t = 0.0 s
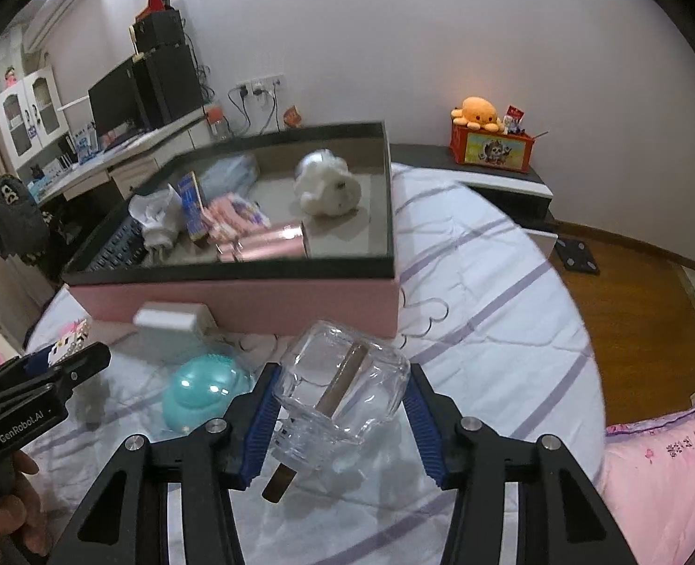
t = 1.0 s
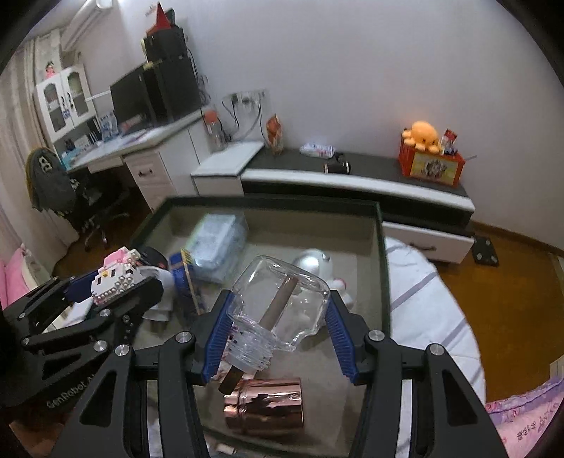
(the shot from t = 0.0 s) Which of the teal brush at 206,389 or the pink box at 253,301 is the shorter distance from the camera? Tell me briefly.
The closer one is the teal brush.
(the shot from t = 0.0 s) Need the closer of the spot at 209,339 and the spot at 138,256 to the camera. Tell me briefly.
That would be the spot at 209,339.
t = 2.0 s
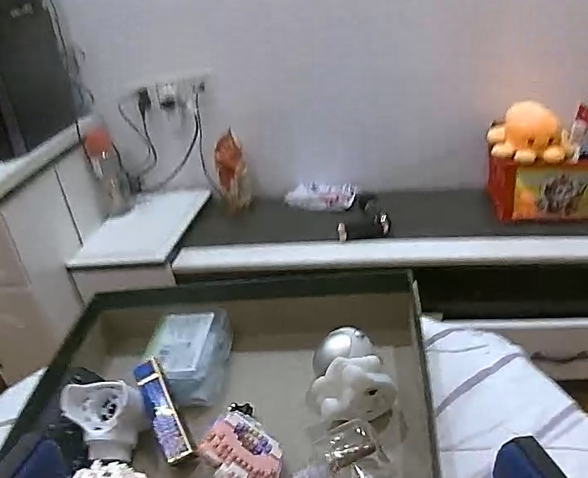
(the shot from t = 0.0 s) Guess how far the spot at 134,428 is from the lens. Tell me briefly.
Its depth is about 12.7 cm.
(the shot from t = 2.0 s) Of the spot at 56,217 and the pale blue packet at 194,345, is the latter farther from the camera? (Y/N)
N.
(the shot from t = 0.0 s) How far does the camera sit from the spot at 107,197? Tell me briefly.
About 162.7 cm from the camera.
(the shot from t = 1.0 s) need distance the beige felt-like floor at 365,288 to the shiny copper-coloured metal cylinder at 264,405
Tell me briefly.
About 14.8 cm, straight-line.
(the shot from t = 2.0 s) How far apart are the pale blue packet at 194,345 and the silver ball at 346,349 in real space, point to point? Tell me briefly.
12.4 cm or so.
